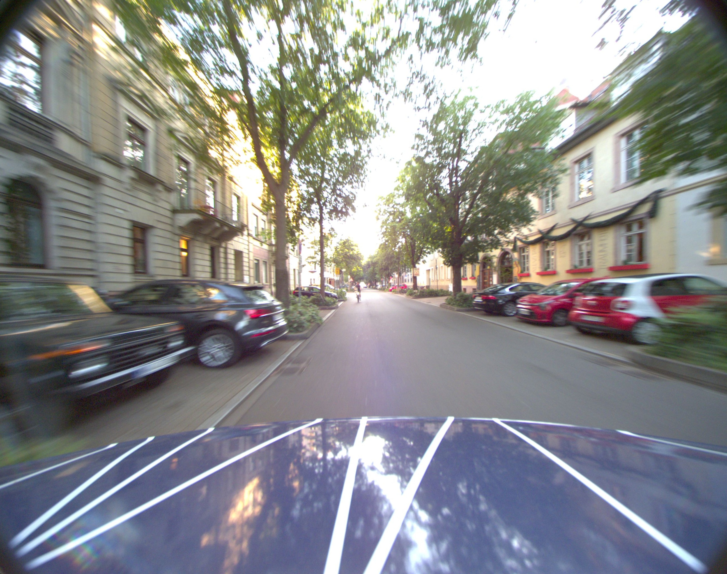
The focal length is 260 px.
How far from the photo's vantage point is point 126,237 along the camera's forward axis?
8.76 metres

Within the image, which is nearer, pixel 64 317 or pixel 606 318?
pixel 64 317

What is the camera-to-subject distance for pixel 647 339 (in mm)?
5381

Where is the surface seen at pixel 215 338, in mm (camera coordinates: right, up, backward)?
(-2806, -912, -4792)

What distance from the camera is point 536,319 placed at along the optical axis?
27.3ft

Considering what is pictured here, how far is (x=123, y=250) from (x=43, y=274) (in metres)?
2.09

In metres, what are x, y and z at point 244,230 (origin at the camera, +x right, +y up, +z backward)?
(-8.16, 4.00, -17.25)

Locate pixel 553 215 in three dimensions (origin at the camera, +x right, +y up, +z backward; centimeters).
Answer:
(1124, 440, -1522)

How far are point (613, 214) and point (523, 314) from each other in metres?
7.75

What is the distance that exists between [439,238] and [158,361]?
13944mm

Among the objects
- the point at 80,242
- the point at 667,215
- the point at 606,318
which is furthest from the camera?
the point at 667,215

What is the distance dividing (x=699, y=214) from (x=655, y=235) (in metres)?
8.67

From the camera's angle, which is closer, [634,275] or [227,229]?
[634,275]

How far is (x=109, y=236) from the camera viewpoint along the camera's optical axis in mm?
8206

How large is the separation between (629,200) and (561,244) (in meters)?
3.95

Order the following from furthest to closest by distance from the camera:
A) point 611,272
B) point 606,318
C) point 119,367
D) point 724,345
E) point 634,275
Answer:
point 611,272 > point 634,275 > point 606,318 > point 724,345 > point 119,367

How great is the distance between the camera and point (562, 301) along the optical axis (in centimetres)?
807

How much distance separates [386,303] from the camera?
2002 centimetres

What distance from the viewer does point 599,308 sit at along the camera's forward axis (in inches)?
242

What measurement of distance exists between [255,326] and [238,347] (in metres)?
0.47

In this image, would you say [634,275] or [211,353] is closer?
[211,353]

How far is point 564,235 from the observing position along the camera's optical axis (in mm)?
14050

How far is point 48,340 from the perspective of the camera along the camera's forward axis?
9.05 feet
